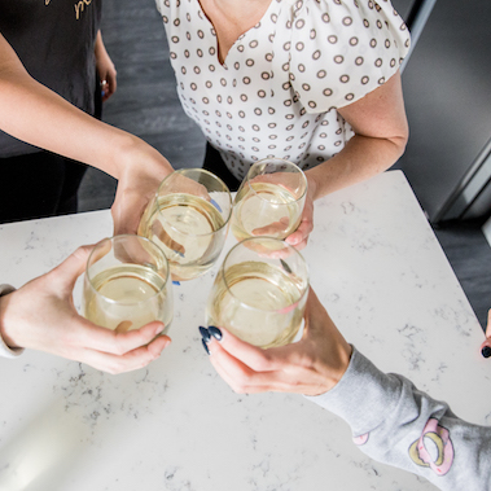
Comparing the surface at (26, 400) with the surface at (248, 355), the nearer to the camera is the surface at (248, 355).
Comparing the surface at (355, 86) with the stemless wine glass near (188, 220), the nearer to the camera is the stemless wine glass near (188, 220).
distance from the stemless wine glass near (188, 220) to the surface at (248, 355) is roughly 0.150 m
